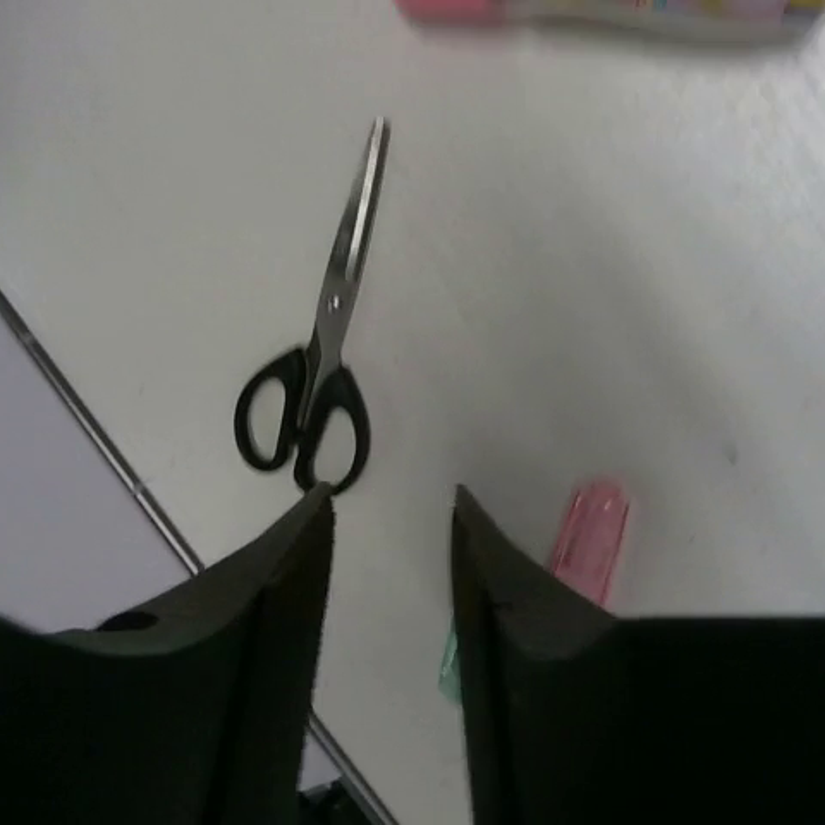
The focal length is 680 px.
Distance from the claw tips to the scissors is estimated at 15 centimeters.
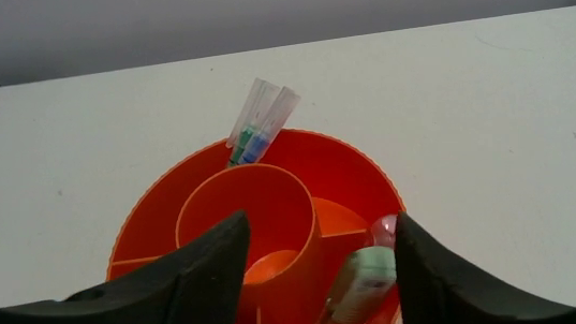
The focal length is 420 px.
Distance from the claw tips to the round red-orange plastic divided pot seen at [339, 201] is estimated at 11 centimeters.
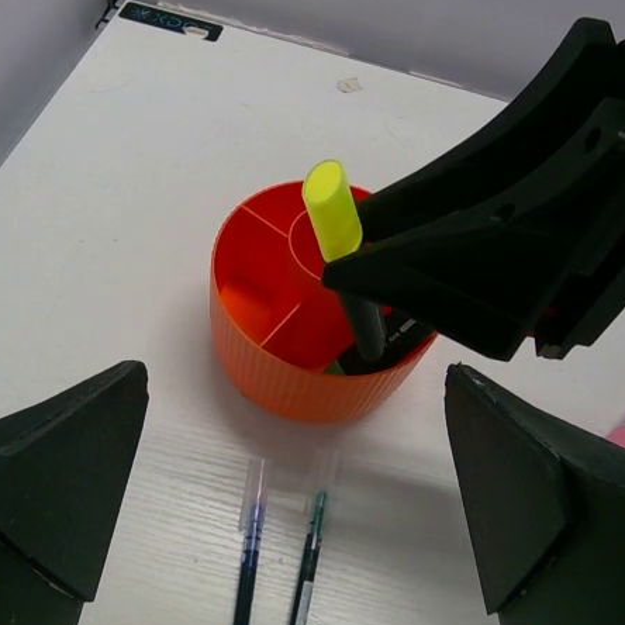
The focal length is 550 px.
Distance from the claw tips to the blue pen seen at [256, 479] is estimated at 23 centimeters.
